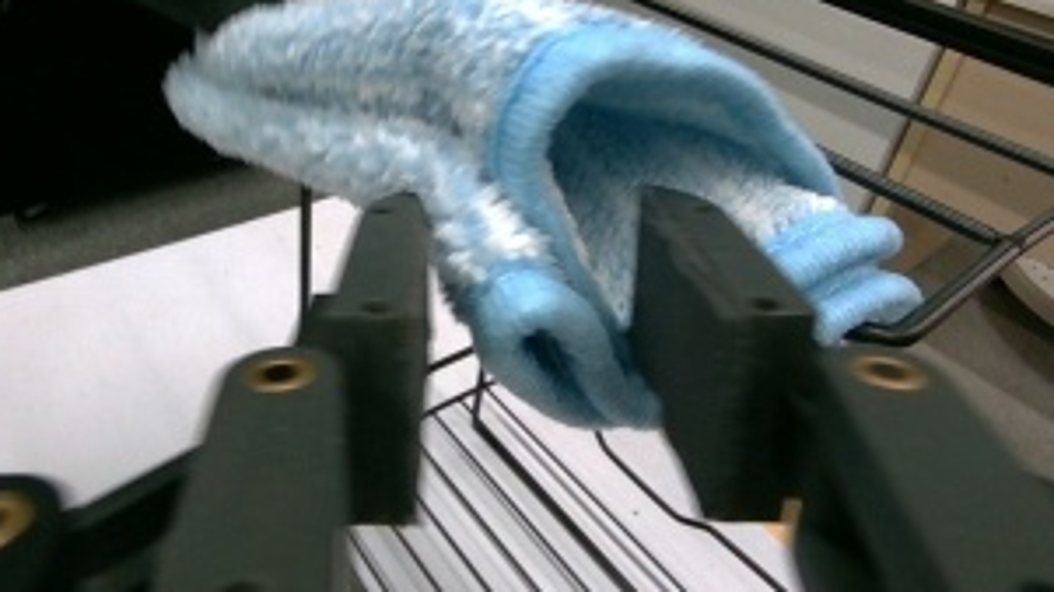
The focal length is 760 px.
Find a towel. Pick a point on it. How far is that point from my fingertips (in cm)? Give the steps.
Where the fingertips would meet: at (527, 243), depth ≈ 11.2 cm
Towel: at (481, 92), depth ≈ 12.2 cm
Ahead = object depth - fingertip depth = 12.2 - 11.2 = 1.0 cm
Right of the fingertips ≈ -0.7 cm
Down from the fingertips ≈ -2.3 cm
Total distance = √(ahead² + right² + down²) = √(1.0² + (-0.7)² + (-2.3)²) = 2.6 cm
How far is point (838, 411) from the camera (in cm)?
6.3
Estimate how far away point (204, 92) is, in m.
0.168
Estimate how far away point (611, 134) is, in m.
0.123
